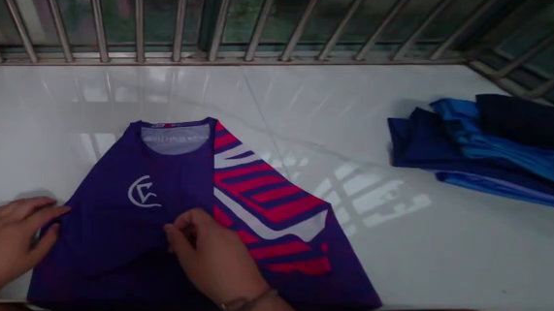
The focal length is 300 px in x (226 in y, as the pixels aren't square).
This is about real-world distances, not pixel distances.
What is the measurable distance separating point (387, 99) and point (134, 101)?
0.833 meters

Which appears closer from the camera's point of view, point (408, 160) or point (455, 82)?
point (408, 160)

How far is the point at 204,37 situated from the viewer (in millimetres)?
794

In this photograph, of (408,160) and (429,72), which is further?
(429,72)

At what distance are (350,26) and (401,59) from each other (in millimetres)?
246

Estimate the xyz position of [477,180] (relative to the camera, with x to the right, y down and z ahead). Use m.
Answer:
(0.309, 0.043, 0.727)

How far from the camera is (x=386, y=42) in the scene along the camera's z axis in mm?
936

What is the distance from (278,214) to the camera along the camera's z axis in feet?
1.857

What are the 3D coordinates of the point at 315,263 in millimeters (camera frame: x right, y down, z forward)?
(40, 199, 539)

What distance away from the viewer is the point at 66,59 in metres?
0.637

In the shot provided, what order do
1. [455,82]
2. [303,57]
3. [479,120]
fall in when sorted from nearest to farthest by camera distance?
[479,120] → [303,57] → [455,82]

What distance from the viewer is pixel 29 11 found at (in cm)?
138.1

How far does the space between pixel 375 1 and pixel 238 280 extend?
80.6 centimetres

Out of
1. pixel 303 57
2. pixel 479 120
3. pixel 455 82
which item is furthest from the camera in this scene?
pixel 455 82

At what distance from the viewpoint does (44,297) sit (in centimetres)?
37.6

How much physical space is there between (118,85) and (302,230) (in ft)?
2.252

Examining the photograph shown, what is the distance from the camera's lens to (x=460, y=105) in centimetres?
73.6

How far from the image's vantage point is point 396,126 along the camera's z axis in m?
0.813

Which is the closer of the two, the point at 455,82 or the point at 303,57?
the point at 303,57

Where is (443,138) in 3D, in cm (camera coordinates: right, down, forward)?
(28.1, -5.4, 74.1)

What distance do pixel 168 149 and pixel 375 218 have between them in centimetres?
147.9

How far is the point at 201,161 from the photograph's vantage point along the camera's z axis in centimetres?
58.7

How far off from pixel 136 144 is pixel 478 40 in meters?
1.033
